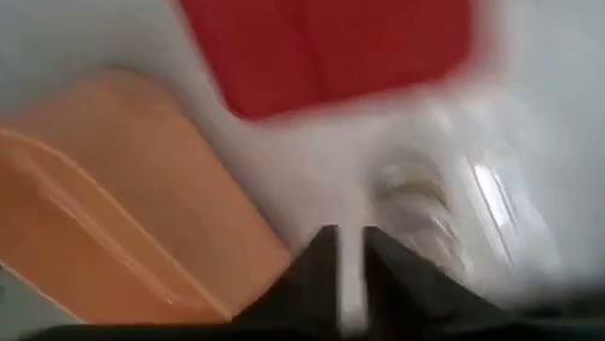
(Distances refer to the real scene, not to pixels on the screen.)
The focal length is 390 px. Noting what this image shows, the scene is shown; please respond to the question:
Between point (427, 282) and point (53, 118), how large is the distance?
0.14m

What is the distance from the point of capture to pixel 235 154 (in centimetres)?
22.2

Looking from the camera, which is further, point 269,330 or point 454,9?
point 454,9

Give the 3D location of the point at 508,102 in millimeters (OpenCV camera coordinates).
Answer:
(96, -32, 179)

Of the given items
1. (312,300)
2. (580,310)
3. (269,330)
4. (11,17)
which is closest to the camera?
(269,330)

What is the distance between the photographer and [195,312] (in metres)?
0.30

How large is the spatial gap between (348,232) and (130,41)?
0.16 m

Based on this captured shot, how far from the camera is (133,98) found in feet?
0.57

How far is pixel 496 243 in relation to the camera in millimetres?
234

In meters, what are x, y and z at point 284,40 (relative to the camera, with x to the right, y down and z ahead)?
(-0.004, -0.031, 0.094)

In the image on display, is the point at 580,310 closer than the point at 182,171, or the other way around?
the point at 182,171

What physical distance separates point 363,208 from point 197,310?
160 millimetres

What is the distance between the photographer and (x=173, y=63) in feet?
0.63

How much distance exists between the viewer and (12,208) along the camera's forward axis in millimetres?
223

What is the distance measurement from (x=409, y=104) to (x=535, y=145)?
66 millimetres

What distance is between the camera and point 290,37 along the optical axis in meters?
0.09

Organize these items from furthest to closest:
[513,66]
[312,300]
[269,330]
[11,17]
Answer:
[11,17], [513,66], [312,300], [269,330]

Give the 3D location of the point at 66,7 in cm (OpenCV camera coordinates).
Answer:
(-10.9, -7.5, 18.4)

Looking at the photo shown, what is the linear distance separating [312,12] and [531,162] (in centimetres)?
16.0

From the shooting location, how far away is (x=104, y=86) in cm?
17.1

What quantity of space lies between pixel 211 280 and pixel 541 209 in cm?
18.0

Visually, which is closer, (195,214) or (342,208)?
(195,214)

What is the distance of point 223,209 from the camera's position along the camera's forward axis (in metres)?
0.19
